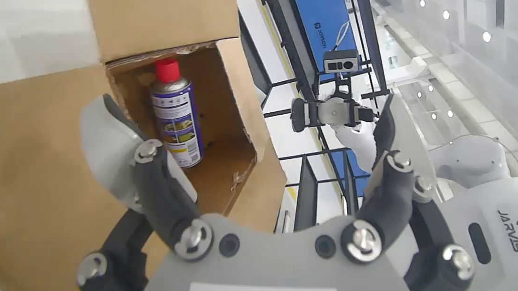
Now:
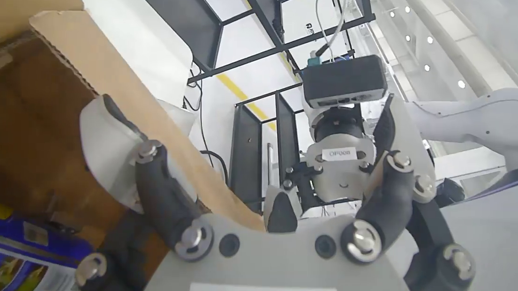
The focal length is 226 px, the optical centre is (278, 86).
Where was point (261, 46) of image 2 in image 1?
hidden
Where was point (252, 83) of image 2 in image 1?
[283, 146]
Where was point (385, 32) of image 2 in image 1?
[424, 130]
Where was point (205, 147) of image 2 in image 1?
hidden
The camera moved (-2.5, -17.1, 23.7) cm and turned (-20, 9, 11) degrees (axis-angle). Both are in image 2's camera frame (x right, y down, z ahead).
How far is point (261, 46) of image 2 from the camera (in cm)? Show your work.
Match in image 1: hidden, so can't triangulate
Depth by eye ≈ 290.3 cm
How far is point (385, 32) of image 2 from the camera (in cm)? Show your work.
Match in image 1: (424, 130)
Lens distortion: small
Without the rotation = (424, 130) rotated by (20, -9, -11) degrees = (377, 27)
Parallax in x = 377 - 385 = -8 px, too small to triangulate
Depth by eye ≈ 567.3 cm
